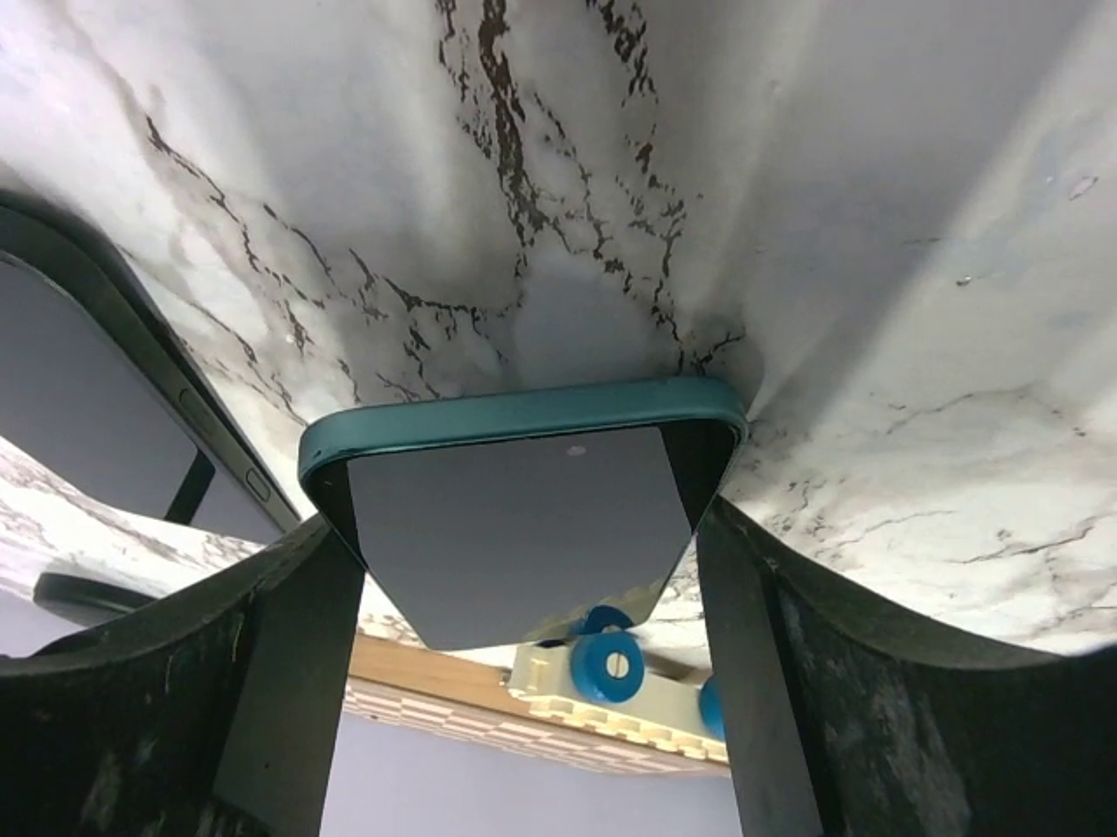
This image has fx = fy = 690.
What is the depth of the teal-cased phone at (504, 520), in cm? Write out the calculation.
Actual size: about 7.1 cm
Endpoints: (341, 536), (711, 500)
Apparent size = sqrt((711 - 341)^2 + (536 - 500)^2) = 372 px
Distance = focal length * actual size / apparent size = 690 * 7.1 / 372 = 13.2 cm
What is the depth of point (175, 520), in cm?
22.4
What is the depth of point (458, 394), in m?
0.13
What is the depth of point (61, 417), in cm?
16.2
